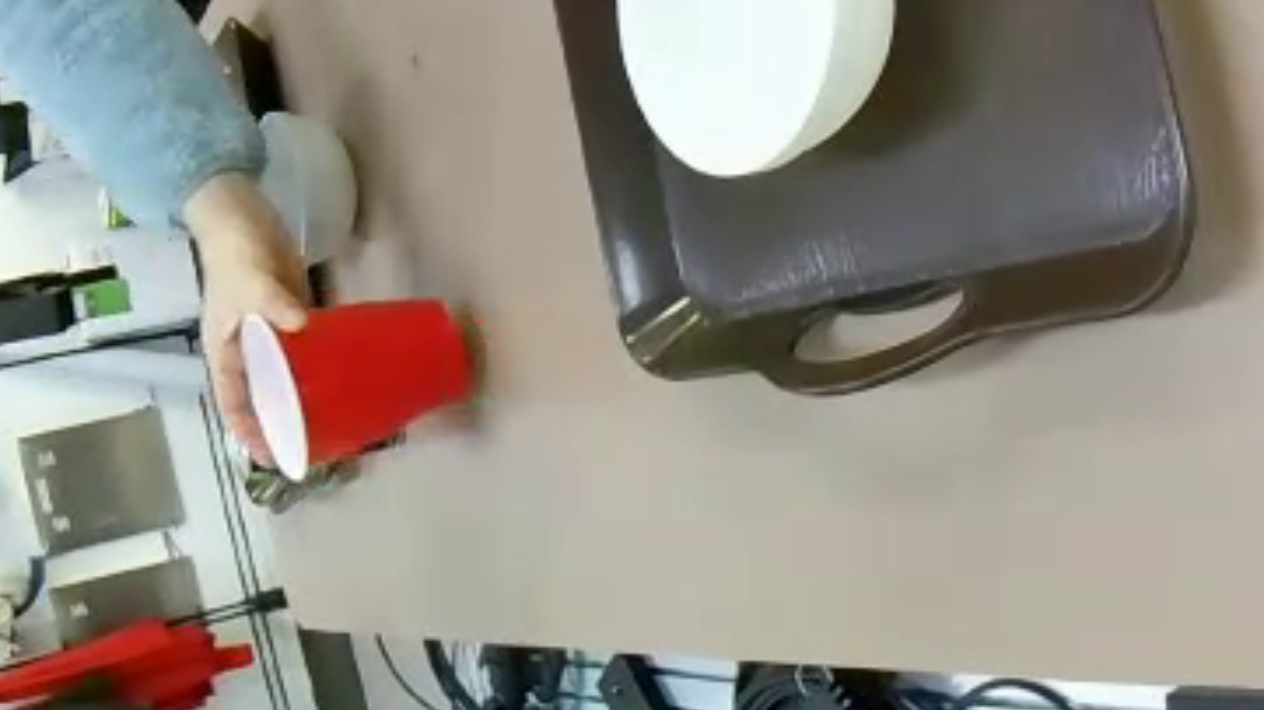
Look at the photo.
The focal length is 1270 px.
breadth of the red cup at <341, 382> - 7.9 centimeters
